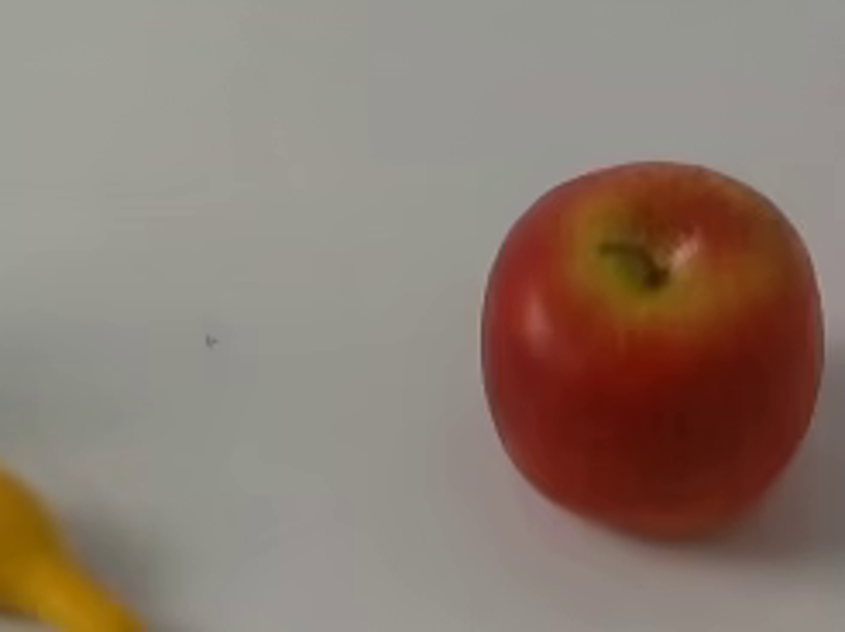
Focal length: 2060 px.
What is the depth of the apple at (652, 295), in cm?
46.6
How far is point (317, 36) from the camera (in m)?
0.629
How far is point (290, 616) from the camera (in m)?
0.476
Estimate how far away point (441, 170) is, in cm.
58.3
